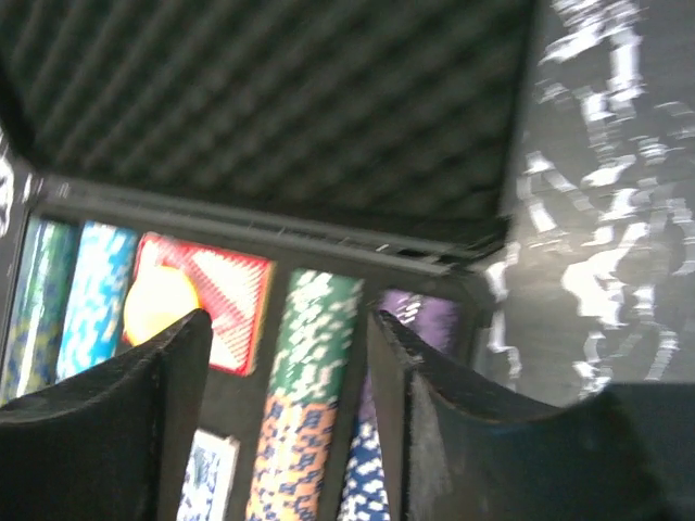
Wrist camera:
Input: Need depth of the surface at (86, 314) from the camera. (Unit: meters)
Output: Roughly 0.287 m from the viewpoint.
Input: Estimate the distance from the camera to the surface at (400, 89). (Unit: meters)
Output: Maybe 0.224 m.
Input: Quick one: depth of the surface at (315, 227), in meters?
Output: Around 0.260 m.
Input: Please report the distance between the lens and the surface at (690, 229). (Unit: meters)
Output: It's roughly 0.260 m from the lens.
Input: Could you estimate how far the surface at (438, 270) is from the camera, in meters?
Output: It's 0.243 m away.
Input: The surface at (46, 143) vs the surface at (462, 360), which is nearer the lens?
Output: The nearer one is the surface at (462, 360).
